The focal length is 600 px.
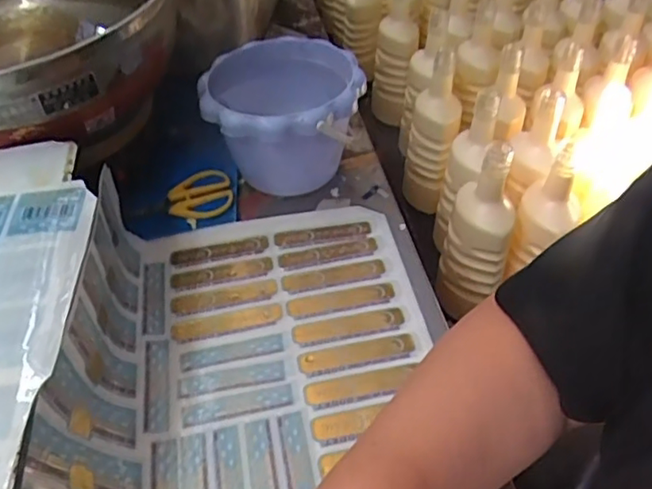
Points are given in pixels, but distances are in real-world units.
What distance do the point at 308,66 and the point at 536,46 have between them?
1.690ft

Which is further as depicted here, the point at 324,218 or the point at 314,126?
the point at 324,218

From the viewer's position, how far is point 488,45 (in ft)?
3.485

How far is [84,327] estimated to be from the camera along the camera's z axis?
412mm

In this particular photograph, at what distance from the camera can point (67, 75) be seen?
0.461 meters

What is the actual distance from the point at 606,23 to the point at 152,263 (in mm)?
944

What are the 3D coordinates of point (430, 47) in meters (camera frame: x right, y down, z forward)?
(0.163, -0.309, 0.935)

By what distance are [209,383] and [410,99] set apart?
0.693m

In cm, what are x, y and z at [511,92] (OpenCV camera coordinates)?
(27.6, -22.6, 88.6)

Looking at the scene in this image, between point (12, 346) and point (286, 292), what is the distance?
236 millimetres

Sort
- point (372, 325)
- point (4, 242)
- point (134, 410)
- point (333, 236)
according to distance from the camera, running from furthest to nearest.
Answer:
point (333, 236)
point (372, 325)
point (134, 410)
point (4, 242)

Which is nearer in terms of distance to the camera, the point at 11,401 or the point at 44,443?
the point at 11,401

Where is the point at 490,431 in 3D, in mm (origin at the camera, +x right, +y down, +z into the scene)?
(85, 97, 309)

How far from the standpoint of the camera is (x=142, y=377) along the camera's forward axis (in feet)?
1.538

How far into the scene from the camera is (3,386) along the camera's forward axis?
32.7 centimetres

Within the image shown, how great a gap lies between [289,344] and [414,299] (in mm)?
114

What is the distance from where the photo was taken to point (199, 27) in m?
0.700

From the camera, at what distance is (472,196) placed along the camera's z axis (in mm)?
713

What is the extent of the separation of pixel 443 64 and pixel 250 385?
60.5 cm

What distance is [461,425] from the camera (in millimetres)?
299

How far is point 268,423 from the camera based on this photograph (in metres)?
0.443

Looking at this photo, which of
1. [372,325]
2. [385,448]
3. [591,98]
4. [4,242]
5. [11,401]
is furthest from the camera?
[591,98]
